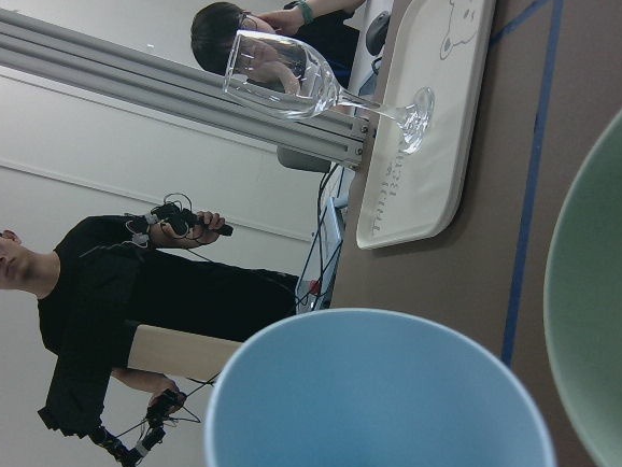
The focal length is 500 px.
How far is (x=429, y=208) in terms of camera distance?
0.43m

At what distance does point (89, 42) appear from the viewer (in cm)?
62.1

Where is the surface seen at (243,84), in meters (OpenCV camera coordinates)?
(-0.062, -0.137, 0.460)

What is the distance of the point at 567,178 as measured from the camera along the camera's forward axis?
0.27m

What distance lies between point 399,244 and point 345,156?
225 mm

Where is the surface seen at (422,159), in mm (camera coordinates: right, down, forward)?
(106, -70, 472)

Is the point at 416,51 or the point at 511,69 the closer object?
the point at 511,69

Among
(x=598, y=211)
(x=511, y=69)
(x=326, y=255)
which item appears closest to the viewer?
(x=598, y=211)

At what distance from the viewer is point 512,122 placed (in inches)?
13.30

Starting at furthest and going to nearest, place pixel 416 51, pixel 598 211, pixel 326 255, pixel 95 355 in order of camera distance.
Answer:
1. pixel 95 355
2. pixel 326 255
3. pixel 416 51
4. pixel 598 211

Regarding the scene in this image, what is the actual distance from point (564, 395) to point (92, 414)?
118.6cm

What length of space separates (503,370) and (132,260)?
1123 mm

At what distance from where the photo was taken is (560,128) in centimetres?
28.6

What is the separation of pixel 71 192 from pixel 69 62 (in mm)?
1954

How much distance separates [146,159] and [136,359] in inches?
59.48

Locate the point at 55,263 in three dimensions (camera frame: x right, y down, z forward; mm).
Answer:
(-796, 92, 1573)

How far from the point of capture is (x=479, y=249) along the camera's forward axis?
34.1cm

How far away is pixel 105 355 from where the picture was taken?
1153 mm

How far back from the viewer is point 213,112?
0.64m

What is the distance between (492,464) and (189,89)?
0.58 meters

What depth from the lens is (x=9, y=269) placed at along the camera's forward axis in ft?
4.79

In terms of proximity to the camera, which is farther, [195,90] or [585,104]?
[195,90]
